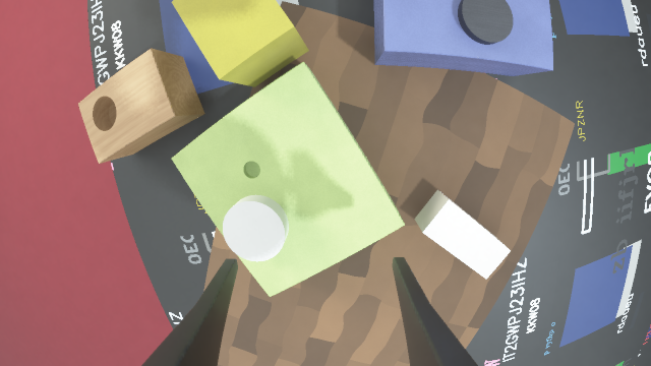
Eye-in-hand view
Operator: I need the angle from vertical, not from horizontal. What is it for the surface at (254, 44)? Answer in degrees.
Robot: 89°
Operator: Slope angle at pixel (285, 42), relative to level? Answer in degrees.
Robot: 90°
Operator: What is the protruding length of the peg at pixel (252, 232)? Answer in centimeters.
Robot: 1.3 cm
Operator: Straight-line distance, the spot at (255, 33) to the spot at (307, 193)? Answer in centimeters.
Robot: 9.3 cm
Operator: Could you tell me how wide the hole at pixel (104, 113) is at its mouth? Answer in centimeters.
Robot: 2.4 cm
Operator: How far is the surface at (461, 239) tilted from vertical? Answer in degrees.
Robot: 90°
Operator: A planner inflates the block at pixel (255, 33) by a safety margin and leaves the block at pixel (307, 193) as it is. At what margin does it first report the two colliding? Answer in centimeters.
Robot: 1.1 cm
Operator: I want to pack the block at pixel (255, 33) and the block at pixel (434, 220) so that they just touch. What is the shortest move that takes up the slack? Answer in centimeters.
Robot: 13.0 cm
